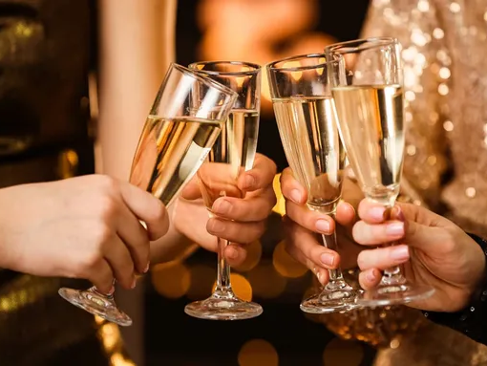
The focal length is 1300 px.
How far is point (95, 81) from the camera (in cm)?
140.1
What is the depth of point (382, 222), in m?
0.99
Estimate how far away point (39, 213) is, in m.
0.99
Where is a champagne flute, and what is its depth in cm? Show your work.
Pixel: (374, 138)
Edges: (361, 40), (395, 302)
Apparent size = √((395 - 361)² + (302 - 40)²) = 264 px
True size ≈ 20.0 cm
Depth = focal length × true size / apparent size = 1300 × 20.0 / 264 = 98.5 cm
